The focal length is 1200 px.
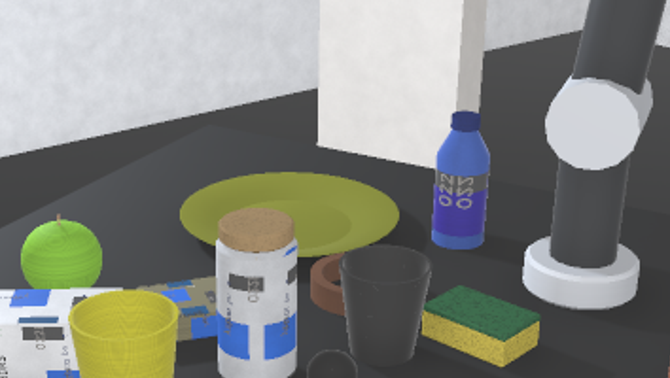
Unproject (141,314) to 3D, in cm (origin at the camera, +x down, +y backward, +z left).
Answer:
(9.9, -93.0, 15.2)

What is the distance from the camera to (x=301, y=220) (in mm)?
1345

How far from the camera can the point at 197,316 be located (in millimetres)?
1083

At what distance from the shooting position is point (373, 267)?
1087mm

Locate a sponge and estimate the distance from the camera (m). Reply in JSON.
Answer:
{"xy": [481, 326], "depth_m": 1.062}

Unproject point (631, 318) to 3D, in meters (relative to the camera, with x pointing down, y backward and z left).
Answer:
(0.123, -1.152, -0.276)

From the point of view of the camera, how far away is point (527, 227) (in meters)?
1.347

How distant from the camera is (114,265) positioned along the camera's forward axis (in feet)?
4.049

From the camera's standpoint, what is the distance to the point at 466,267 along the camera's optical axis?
4.096ft

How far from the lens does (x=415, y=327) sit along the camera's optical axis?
3.451 feet

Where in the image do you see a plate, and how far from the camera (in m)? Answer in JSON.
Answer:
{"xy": [309, 199], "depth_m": 1.399}

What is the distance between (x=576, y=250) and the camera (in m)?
1.166
